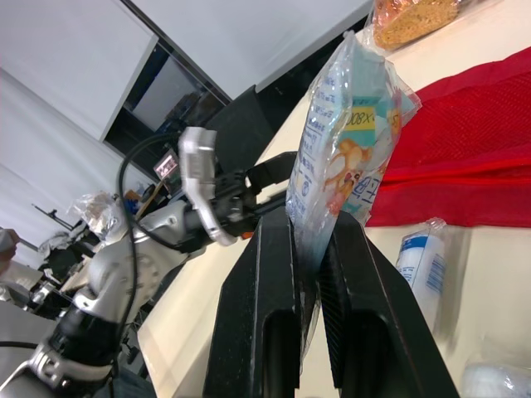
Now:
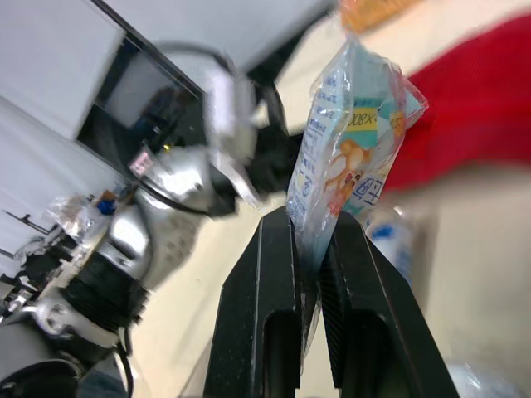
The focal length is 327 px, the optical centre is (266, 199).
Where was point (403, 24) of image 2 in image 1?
[437, 42]
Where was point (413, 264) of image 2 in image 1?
[446, 273]
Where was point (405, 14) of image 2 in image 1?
[439, 32]
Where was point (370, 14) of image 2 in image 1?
[404, 32]
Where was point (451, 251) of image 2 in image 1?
[484, 262]
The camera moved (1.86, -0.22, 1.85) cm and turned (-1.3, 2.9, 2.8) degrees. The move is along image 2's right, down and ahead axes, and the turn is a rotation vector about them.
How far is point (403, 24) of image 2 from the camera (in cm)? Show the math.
Same point in image 1: (437, 42)
Lens distortion: small
With the camera's turn undone = (437, 42) rotated by (1.3, -2.9, -2.8) degrees = (410, 29)
Shift in x = 410 - 403 = 7 px, too small to triangulate
Estimated depth ≈ 43.7 cm
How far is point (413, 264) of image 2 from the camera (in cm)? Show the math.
Same point in image 1: (446, 273)
Lens distortion: small
With the camera's turn undone = (446, 273) rotated by (1.3, -2.9, -2.8) degrees = (427, 255)
Shift in x = 427 - 413 = 14 px
Pixels from centre = 427 - 266 = 161 px
Depth = (focal length × move right - pixels from centre × move ahead) / shift = (327 × 1.86 - 161 × 1.85) / 14 = (608.22 - 297.85) / 14 = 310.37 / 14 = 22.2 cm
